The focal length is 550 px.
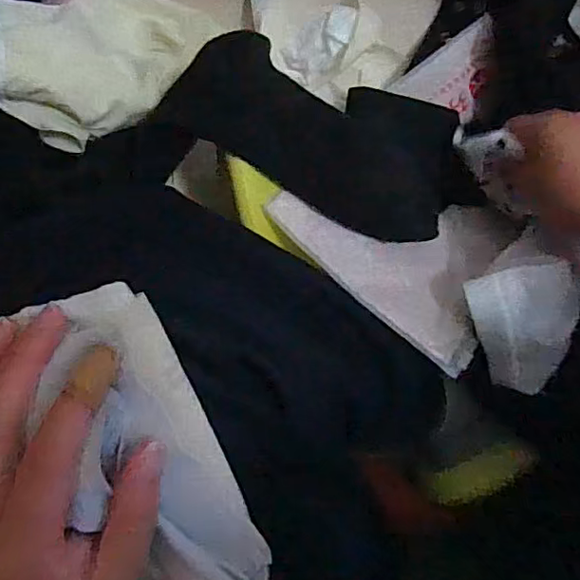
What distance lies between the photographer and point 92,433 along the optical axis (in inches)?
8.38

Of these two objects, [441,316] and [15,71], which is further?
[441,316]

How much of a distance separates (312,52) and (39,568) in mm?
358

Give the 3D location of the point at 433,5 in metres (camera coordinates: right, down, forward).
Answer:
(0.121, -0.241, 0.439)

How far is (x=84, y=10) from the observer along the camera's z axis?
369 mm

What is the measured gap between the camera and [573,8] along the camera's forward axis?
0.38m

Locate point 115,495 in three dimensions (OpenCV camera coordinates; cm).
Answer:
(-6.7, 7.5, 22.4)

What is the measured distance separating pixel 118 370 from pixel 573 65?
380 millimetres

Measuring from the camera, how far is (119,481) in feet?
0.74

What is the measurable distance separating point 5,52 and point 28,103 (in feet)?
0.12

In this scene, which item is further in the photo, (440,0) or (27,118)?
(440,0)

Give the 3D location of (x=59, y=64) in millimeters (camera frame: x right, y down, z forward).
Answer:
(-154, -151, 344)

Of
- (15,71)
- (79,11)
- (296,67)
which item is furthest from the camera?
(296,67)

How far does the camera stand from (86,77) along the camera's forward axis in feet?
1.17

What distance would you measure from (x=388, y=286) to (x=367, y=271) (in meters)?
0.02

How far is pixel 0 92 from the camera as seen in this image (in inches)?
12.94

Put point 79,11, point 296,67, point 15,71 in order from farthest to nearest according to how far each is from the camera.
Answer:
point 296,67, point 79,11, point 15,71

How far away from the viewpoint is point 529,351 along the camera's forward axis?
0.36 m

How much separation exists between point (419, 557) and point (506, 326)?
0.16 metres

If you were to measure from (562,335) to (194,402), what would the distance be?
231 mm

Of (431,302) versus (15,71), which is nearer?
(15,71)

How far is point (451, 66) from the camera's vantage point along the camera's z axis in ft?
1.33

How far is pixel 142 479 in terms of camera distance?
8.96 inches
